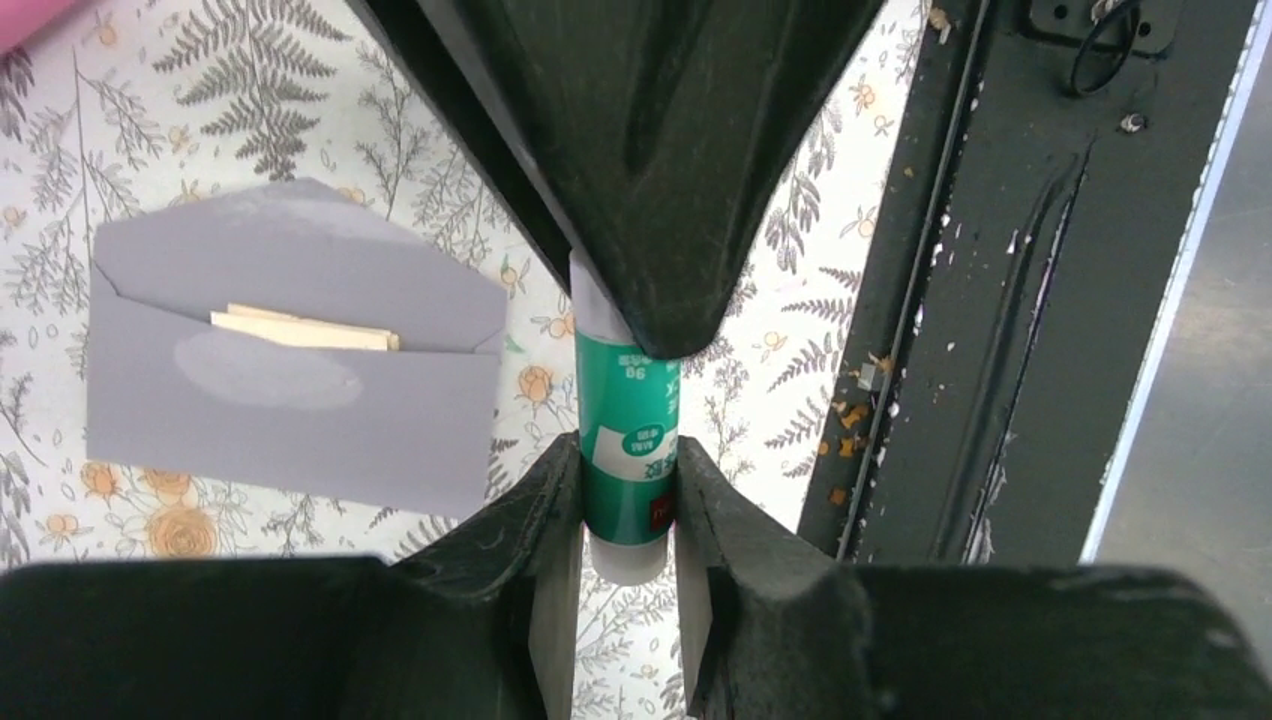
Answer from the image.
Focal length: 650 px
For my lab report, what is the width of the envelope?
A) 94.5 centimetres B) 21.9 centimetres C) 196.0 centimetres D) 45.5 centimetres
B

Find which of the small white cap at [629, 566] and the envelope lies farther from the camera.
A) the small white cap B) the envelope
B

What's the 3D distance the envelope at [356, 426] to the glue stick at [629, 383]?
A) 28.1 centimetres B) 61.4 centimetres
A

